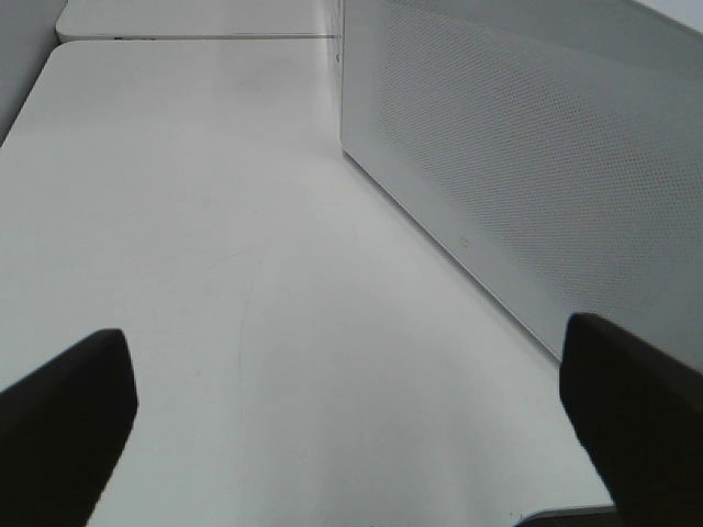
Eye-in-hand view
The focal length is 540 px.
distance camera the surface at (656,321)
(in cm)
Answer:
30.7 centimeters
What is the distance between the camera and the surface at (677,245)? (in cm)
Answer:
27.7 centimeters
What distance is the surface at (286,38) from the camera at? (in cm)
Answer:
70.8 centimeters
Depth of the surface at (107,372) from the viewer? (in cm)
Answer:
10.9 centimeters
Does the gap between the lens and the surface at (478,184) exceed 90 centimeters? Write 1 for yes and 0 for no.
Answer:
0
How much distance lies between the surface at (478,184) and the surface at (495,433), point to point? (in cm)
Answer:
17.1 centimeters
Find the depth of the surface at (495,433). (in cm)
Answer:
36.8 centimeters
